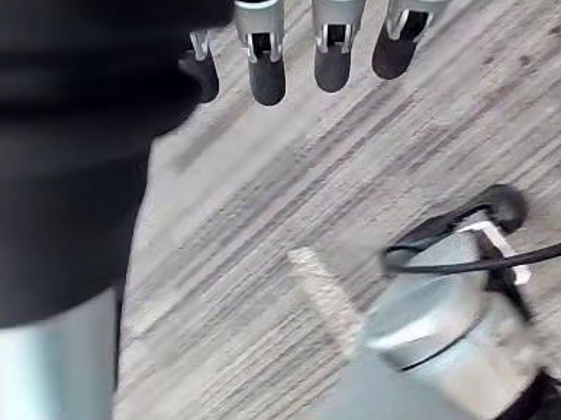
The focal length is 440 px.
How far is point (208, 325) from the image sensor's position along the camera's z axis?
58.4cm

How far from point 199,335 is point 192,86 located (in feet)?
1.842

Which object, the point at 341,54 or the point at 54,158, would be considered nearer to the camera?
the point at 54,158

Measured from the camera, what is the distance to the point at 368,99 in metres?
0.506

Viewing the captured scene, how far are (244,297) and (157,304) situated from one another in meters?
0.124

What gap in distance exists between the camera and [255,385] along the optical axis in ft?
1.882

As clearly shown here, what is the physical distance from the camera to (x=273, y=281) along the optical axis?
55.5 cm

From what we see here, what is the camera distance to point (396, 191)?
507 millimetres

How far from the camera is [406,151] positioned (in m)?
0.501

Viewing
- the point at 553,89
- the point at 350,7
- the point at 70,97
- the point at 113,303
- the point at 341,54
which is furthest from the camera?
the point at 553,89

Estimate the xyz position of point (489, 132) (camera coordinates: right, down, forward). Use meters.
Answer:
(0.229, -0.086, 0.476)

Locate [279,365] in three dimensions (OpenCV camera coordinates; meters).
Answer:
(-0.002, 0.191, 0.563)

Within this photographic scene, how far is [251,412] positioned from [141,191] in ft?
1.865

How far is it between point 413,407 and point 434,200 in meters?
0.341

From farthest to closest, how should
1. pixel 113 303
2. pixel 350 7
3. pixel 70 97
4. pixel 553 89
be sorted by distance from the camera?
pixel 553 89, pixel 350 7, pixel 113 303, pixel 70 97

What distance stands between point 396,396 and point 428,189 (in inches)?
13.12

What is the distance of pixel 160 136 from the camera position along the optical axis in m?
0.064

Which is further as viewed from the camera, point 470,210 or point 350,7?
point 470,210

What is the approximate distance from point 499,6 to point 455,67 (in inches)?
3.05

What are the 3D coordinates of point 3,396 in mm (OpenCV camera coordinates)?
(-39, 26, 64)

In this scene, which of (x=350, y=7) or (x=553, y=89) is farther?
(x=553, y=89)

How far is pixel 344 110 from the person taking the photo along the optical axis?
1.687 feet

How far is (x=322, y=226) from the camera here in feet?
1.749
